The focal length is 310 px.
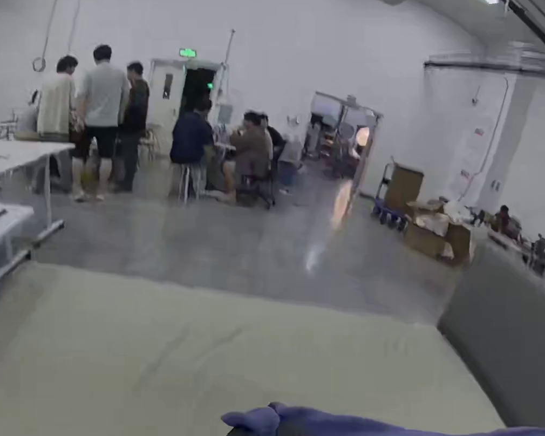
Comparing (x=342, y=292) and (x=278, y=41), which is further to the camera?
(x=278, y=41)

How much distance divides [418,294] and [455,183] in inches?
227.06

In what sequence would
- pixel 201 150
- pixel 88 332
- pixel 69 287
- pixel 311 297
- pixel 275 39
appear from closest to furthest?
1. pixel 88 332
2. pixel 69 287
3. pixel 311 297
4. pixel 201 150
5. pixel 275 39

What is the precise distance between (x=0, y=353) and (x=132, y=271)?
1.539 meters

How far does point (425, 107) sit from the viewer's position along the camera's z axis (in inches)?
278.02

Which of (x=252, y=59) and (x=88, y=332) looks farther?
(x=252, y=59)

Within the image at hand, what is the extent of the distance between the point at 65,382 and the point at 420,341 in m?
1.378

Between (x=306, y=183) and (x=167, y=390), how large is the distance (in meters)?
6.495

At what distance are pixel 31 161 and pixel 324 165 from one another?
6630 mm

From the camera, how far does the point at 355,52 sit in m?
6.451

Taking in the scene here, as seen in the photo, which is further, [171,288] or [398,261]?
[398,261]

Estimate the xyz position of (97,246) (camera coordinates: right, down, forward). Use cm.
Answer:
(-145.9, 17.9, 231.1)

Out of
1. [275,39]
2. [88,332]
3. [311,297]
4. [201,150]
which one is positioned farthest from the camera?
[275,39]

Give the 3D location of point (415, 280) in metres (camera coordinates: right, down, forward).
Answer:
(1.724, 0.684, 3.399)

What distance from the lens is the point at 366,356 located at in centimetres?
103.0

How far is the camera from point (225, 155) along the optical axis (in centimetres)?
418.6

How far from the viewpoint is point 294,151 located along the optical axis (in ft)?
21.846

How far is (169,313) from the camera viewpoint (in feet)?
3.279

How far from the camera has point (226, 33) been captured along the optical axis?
596.6cm

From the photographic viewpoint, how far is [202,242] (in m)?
2.894

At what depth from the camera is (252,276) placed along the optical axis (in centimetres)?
250.8

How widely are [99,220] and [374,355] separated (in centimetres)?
279.1

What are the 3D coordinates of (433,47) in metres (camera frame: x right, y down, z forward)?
(3.975, -4.522, 6.522)
